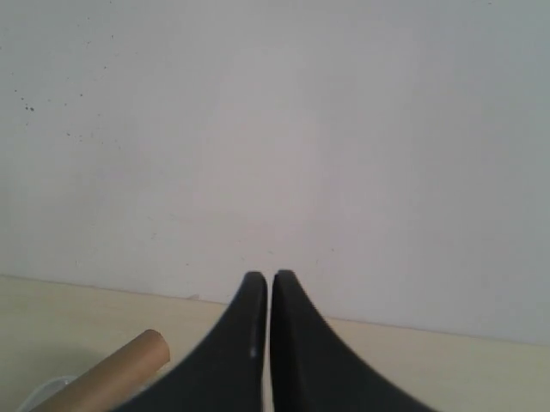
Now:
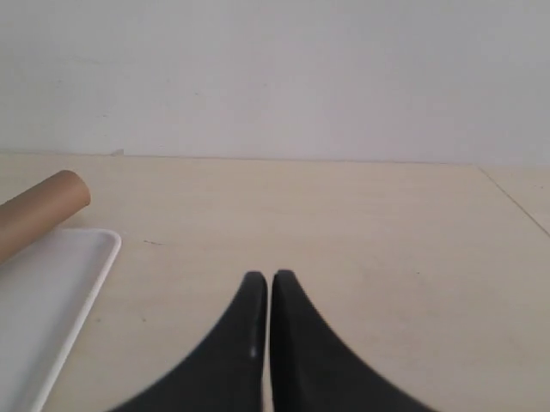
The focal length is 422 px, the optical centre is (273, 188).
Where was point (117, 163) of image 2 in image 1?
[192, 309]
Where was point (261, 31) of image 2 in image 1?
[332, 205]
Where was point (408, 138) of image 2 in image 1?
[475, 311]
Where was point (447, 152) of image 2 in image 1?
[517, 328]
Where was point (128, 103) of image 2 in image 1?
[209, 256]
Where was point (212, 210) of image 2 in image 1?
hidden
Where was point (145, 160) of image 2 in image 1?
[217, 306]
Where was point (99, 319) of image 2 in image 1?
out of view
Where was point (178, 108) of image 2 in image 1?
[252, 263]
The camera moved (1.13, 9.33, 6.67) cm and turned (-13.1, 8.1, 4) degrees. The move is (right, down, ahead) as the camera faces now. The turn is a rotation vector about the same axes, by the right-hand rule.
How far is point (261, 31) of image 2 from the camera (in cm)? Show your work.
Same point in image 1: (332, 205)
Lens distortion: small
With the camera's turn undone = (332, 205) rotated by (13.1, -8.1, -4) degrees = (270, 106)
Parallax in y = 106 − 31 = 75 px
Pixels from centre = 106 − 188 = -82 px
Depth = (focal length × move down − pixels from centre × move ahead) ÷ parallax = (422 × 9.33 − (-82) × 6.67) ÷ 75 = (3937.26 − (-546.94)) ÷ 75 = 4484.2 ÷ 75 = 59.8 cm
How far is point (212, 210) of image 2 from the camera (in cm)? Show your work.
Same point in image 1: hidden, so can't triangulate
Depth ≈ 55.8 cm
